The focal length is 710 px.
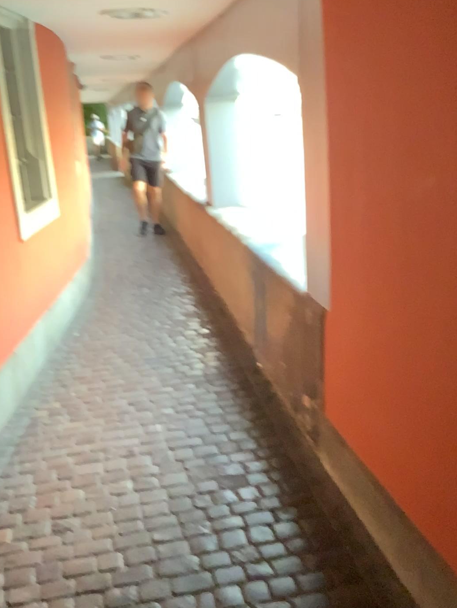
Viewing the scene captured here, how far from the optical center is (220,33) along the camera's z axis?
185 inches

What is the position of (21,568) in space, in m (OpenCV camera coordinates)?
(-0.67, 0.86, 2.31)

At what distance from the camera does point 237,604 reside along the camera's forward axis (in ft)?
6.76

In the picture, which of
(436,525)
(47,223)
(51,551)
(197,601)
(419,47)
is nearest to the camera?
(419,47)

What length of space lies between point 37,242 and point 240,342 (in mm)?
1353

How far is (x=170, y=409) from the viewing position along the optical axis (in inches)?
136

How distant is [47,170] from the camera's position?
15.3 ft

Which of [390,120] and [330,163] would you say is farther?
[330,163]

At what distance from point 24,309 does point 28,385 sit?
43cm

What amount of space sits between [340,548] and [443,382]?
2.67 ft

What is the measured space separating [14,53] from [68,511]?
2.56 meters

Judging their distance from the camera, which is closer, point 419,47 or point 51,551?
point 419,47

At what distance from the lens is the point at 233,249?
471cm

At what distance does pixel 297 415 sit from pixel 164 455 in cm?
62

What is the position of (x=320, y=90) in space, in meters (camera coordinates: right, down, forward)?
(0.32, -0.74, 2.48)

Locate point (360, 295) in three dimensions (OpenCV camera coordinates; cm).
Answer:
(43, -3, 230)

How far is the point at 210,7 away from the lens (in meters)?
4.09

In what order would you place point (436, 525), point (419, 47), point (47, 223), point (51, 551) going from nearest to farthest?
point (419, 47) < point (436, 525) < point (51, 551) < point (47, 223)

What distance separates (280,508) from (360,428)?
0.42 m

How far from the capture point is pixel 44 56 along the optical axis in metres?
4.77

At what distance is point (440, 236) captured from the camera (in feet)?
5.57

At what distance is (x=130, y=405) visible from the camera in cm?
352

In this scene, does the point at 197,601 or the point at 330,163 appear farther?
the point at 330,163
